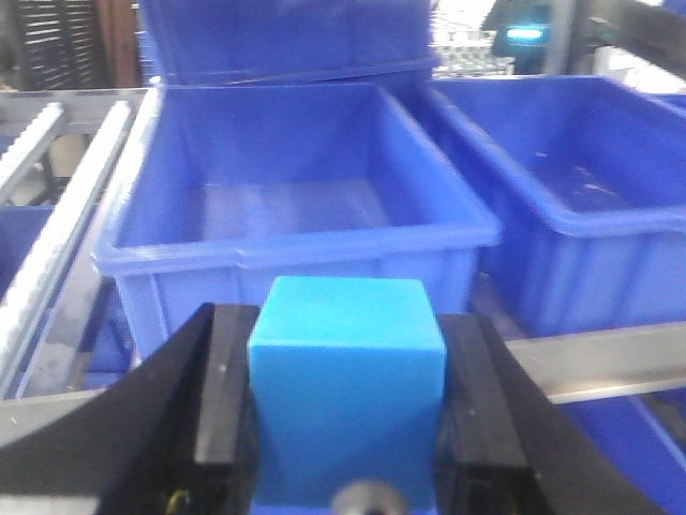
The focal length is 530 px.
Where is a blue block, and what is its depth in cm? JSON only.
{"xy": [346, 413], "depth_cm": 9.7}
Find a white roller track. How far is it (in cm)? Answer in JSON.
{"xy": [54, 215], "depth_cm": 79.9}
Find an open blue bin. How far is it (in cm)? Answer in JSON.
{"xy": [299, 215], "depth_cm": 82.9}
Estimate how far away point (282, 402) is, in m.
0.096
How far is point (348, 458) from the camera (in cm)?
10.2
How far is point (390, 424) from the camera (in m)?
0.098
